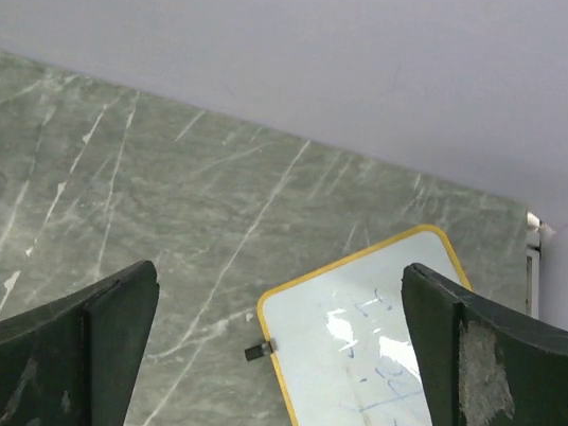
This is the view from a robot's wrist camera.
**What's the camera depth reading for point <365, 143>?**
0.557 m.

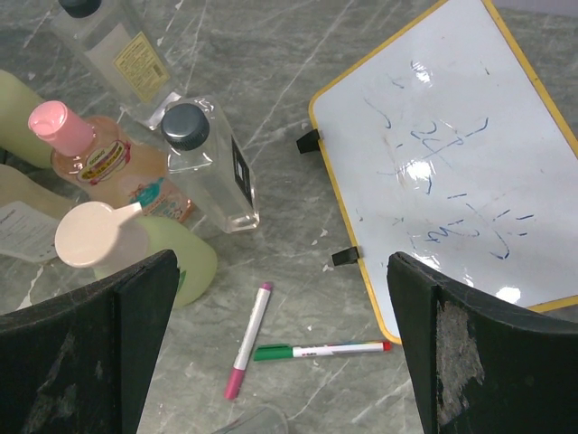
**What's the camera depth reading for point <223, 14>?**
0.543 m.

